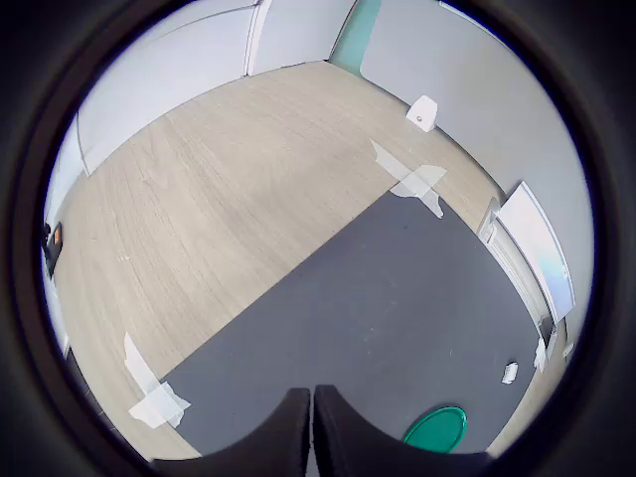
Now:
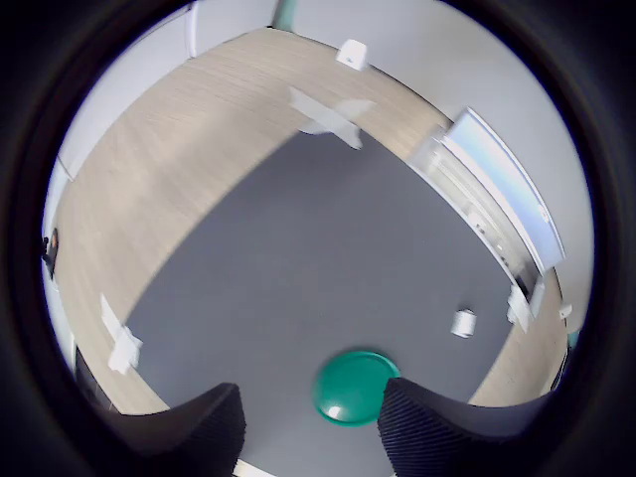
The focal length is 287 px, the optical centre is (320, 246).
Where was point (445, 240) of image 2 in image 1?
[502, 305]
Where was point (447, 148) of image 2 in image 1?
[499, 221]
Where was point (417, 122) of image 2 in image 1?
[479, 193]
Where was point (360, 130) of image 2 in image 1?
[439, 198]
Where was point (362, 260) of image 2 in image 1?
[447, 326]
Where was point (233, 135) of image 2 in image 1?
[318, 182]
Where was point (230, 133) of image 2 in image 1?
[314, 178]
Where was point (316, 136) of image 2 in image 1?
[404, 199]
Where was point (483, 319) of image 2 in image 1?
[519, 366]
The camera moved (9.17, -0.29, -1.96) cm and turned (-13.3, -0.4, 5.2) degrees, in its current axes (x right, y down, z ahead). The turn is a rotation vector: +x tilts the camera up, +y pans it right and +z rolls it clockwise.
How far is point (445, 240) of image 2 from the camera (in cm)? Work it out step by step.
In image 1: (502, 305)
Lens distortion: too large to triangulate
Estimated depth ≈ 28.8 cm
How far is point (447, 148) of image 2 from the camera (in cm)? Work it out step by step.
In image 1: (499, 221)
Lens distortion: too large to triangulate
Estimated depth ≈ 34.0 cm
